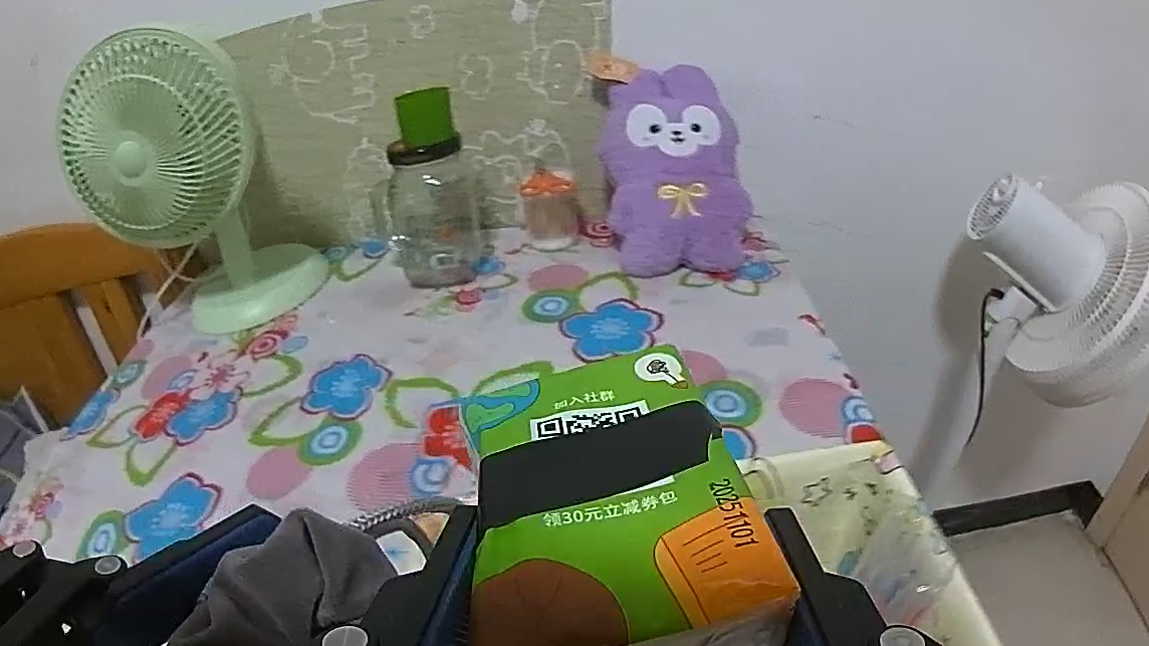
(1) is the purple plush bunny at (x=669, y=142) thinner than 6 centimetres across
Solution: No.
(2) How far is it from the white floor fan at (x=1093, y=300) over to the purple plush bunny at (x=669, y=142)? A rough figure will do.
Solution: Approx. 49 centimetres.
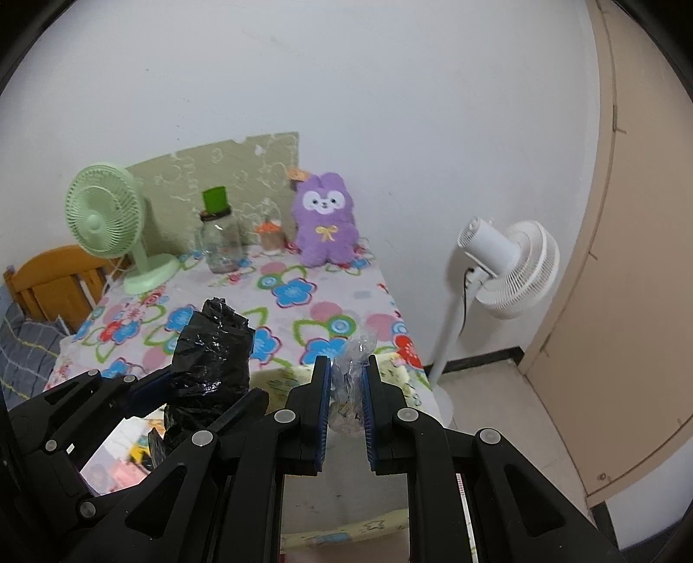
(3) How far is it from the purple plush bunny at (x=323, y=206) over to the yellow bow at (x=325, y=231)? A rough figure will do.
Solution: Approx. 6 centimetres.
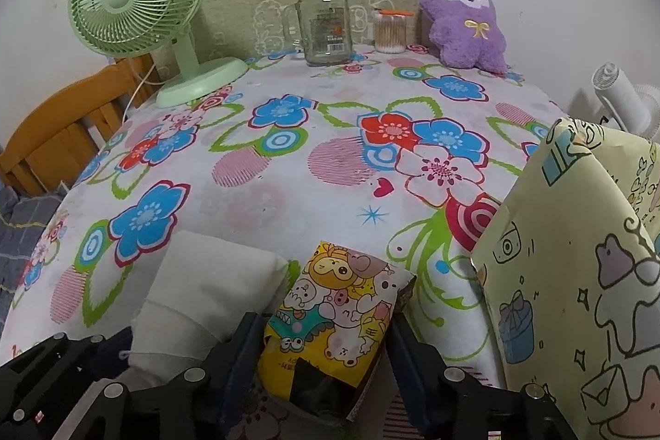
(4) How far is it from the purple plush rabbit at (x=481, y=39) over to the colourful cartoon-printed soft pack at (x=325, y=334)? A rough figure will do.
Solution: Approx. 46 centimetres.
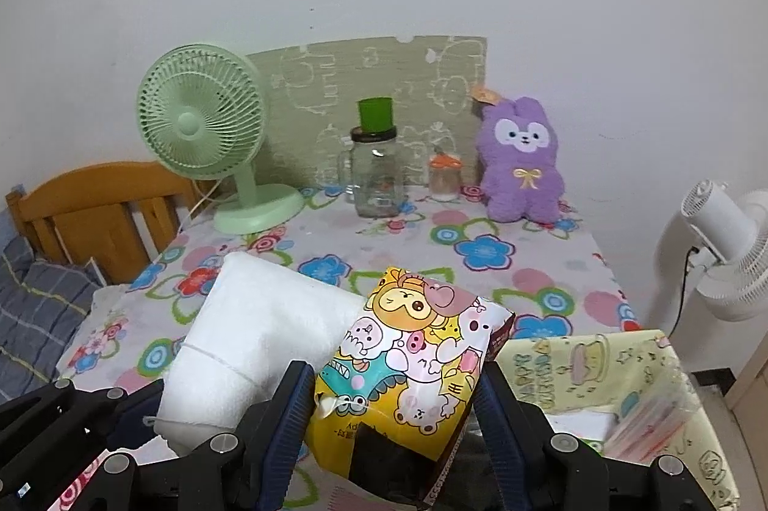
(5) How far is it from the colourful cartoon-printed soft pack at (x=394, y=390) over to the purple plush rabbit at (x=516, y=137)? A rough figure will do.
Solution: Approx. 53 centimetres.
